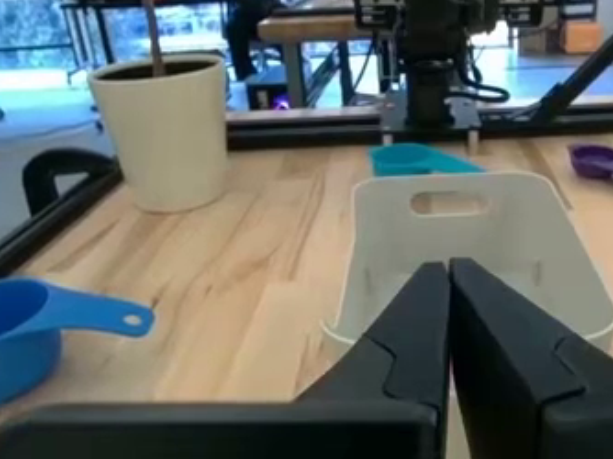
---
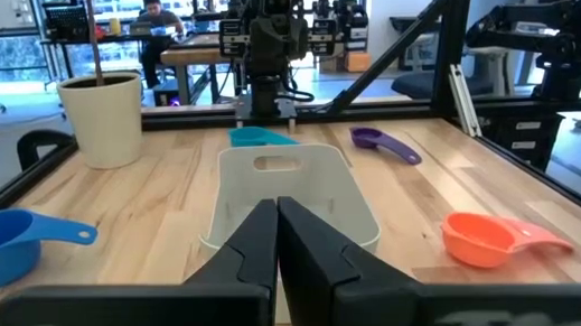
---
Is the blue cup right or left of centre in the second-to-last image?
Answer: left
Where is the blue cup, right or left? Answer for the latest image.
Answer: left
